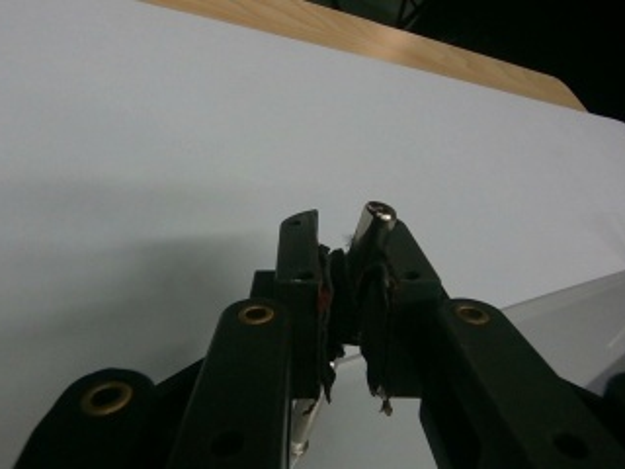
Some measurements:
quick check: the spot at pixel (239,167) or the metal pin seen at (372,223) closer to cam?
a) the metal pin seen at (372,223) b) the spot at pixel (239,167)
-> a
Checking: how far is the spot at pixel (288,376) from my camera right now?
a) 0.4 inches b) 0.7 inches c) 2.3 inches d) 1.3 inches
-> c
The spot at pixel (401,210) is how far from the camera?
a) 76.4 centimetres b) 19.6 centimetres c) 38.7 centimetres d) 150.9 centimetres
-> b
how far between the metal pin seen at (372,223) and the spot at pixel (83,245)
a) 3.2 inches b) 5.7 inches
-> a
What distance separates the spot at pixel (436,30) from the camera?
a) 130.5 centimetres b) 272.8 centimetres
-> a
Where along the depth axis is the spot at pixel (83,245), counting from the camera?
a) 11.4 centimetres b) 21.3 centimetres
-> a
